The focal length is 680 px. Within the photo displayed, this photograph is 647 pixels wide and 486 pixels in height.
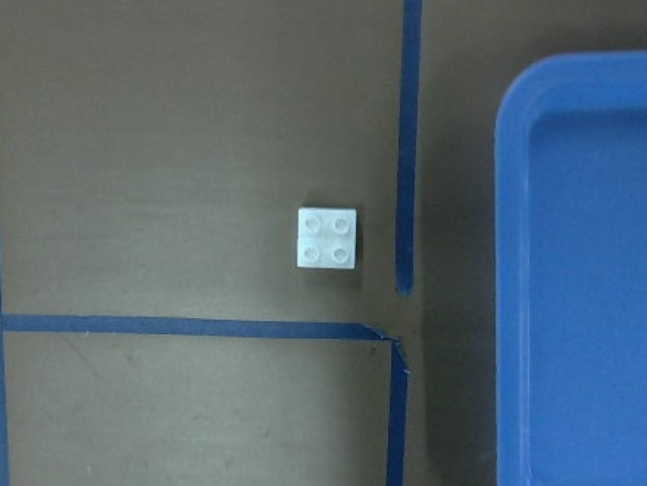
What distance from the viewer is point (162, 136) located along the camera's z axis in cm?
38.9

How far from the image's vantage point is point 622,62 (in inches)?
13.58

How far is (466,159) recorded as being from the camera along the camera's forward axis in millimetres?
385

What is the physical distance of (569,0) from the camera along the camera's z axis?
0.373 m

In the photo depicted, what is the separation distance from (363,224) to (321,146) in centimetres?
5.1

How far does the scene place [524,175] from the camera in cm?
35.6

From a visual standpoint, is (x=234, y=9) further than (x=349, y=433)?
No

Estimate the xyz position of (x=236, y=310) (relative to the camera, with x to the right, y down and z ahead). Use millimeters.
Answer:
(-52, 40, 400)

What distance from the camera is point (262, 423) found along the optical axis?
0.408 metres

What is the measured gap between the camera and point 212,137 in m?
0.388

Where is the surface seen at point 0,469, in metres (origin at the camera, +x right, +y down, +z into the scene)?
(-0.199, 0.139, 0.417)

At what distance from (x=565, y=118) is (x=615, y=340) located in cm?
13.2

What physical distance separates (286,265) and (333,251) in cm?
3.0

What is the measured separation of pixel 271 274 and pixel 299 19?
0.471 ft

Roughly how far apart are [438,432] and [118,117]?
0.861 feet

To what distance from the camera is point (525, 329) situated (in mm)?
392

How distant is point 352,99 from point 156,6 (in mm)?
119

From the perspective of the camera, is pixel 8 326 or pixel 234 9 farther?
pixel 8 326

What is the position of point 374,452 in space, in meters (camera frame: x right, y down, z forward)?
(0.031, 0.127, 0.408)

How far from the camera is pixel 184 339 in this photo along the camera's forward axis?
0.403 m
